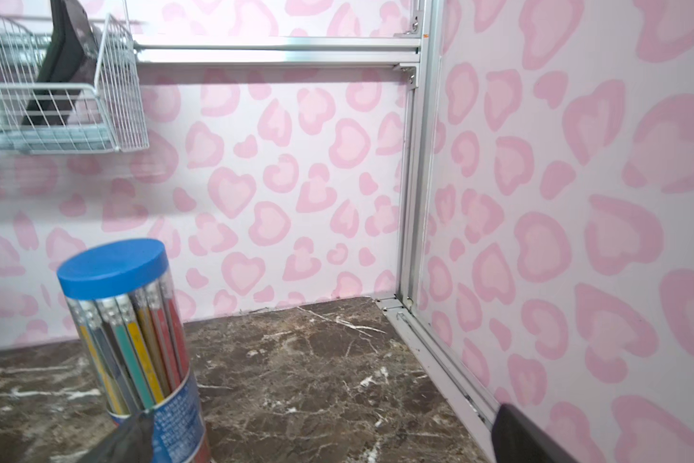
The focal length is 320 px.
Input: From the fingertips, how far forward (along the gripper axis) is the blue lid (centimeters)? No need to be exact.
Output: 12 cm forward.
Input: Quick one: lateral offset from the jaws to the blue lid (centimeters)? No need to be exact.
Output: Estimate: 13 cm left.
